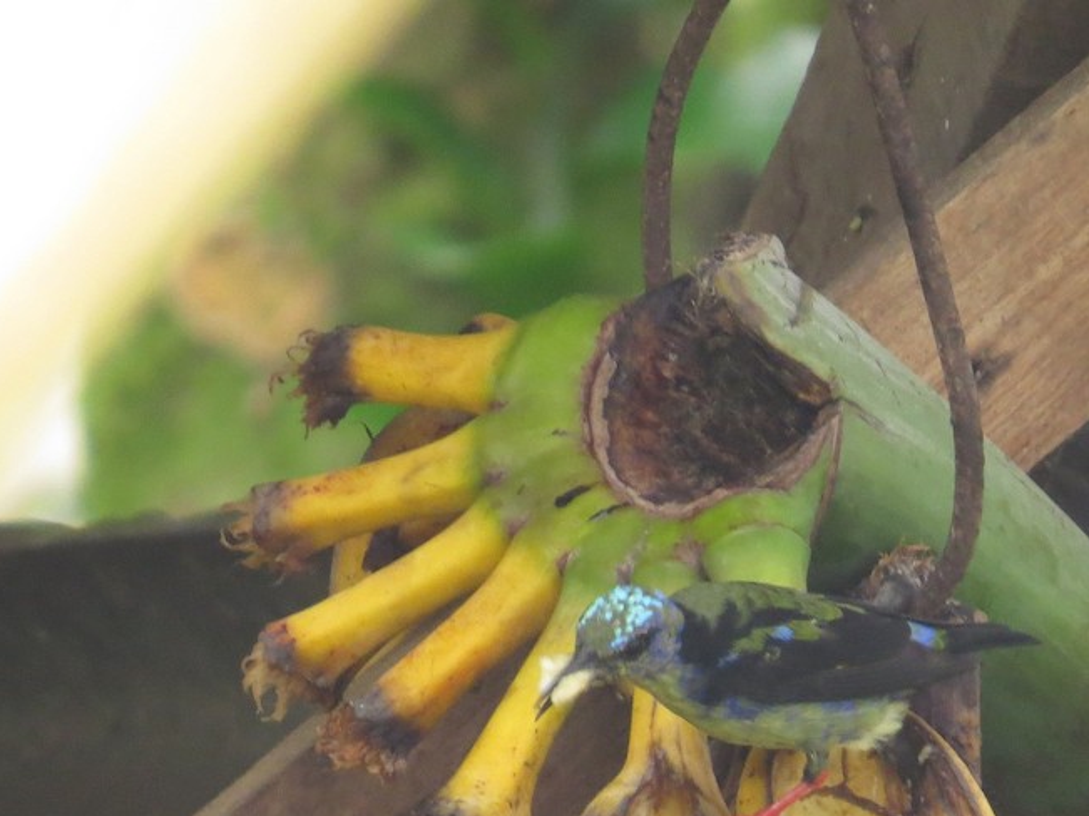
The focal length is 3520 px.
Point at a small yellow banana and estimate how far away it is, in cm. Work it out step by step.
Position in the image: (464, 636)
Endpoints: (335, 761), (596, 509)
Span in the image = sqrt((596 - 335)^2 + (761 - 509)^2) = 363 px
Actual span: about 7.6 cm
Depth = focal length * actual span / span in the image = 3520 * 7.6 / 363 = 73.7 cm
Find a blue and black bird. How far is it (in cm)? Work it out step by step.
Position in the image: (770, 666)
Endpoints: (549, 674), (1027, 642)
Span in the image = sqrt((1027 - 549)^2 + (674 - 642)^2) = 479 px
Actual span: about 9.6 cm
Depth = focal length * actual span / span in the image = 3520 * 9.6 / 479 = 70.5 cm
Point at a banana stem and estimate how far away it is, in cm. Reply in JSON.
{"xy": [1063, 711], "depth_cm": 81.7}
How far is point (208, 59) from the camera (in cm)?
60.5
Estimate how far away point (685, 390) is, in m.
0.766
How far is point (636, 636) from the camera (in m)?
0.704
